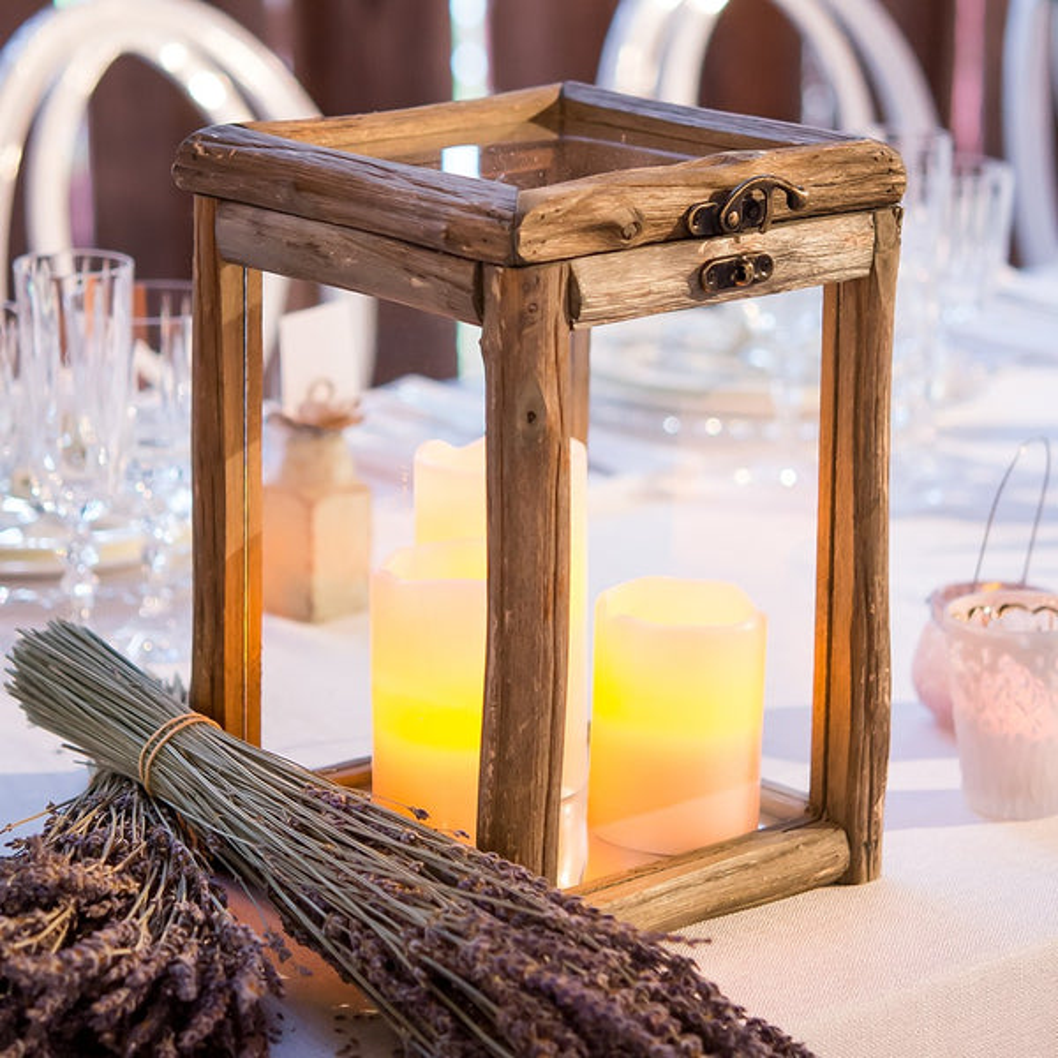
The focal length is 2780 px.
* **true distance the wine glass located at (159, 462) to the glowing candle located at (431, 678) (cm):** 32.7
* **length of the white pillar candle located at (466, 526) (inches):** 6.8
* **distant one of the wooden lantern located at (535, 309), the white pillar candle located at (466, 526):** white pillar candle
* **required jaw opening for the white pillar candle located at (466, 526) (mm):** 82
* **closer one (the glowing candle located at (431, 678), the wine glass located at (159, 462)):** glowing candle
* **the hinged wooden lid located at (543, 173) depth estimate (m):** 1.008
